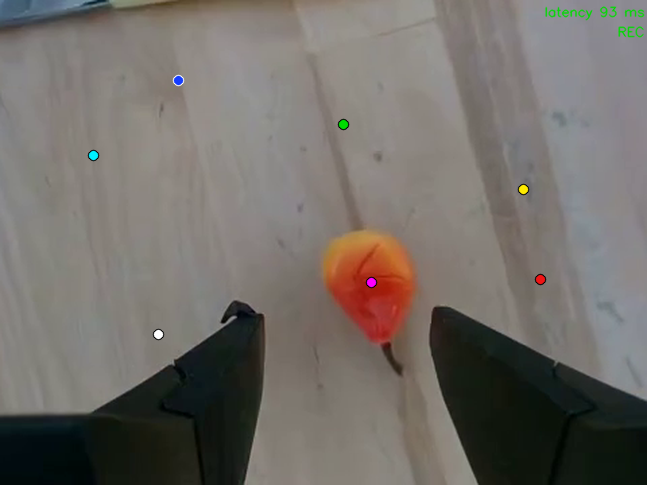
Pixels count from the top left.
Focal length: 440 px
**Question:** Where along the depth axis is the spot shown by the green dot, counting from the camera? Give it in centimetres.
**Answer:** 15.2 centimeters or so.

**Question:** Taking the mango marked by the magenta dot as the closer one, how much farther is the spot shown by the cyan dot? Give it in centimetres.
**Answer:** by 3.0 centimeters

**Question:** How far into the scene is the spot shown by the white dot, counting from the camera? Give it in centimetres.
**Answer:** Estimated at 15.1 centimeters.

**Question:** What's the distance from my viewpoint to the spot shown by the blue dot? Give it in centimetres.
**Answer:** I'd estimate 15.5 centimeters.

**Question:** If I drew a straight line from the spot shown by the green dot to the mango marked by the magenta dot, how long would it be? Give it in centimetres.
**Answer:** About 5.9 centimeters, straight-line.

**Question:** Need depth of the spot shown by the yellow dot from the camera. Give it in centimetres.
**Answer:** The camera is 14.8 centimeters from the spot shown by the yellow dot.

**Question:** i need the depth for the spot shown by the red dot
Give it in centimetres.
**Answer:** Depth: 14.6 centimeters.

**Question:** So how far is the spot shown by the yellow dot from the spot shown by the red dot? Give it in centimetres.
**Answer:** That's roughly 3.0 centimeters.

